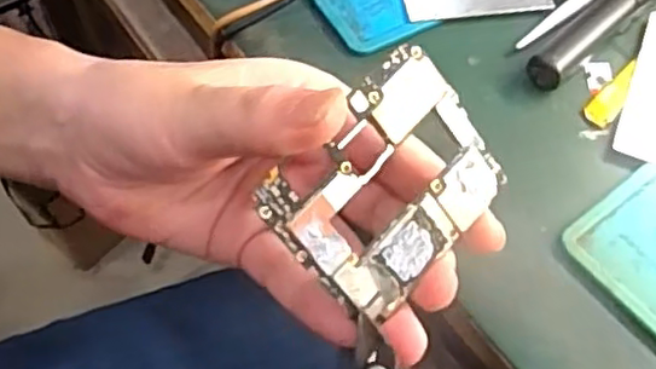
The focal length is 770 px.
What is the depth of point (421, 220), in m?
0.22
